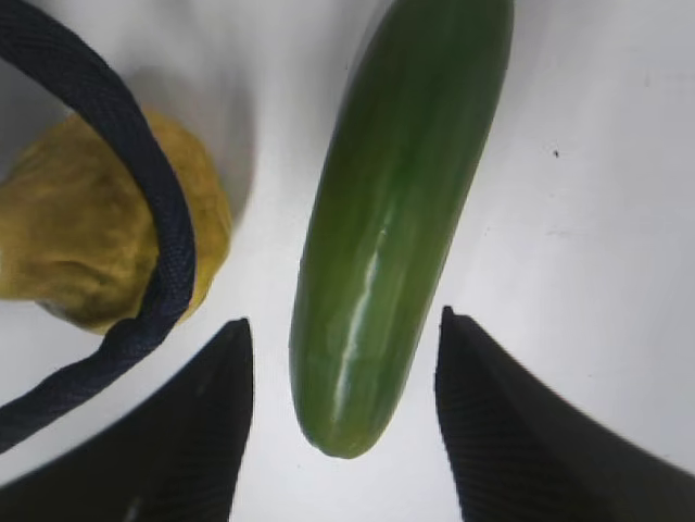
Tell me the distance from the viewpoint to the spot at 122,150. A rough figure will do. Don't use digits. Fourteen centimetres.
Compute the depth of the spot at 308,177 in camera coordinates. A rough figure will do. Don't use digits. Twenty centimetres.
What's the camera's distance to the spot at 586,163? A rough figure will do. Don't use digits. Nineteen centimetres.
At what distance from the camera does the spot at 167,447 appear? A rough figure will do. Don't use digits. Seven centimetres.
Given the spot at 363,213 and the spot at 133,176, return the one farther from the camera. The spot at 363,213.
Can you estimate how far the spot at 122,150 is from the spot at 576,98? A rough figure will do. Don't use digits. Fifteen centimetres.
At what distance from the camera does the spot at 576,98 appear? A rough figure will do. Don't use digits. Eighteen centimetres.
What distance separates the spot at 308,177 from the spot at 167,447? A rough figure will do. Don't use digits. Fourteen centimetres.
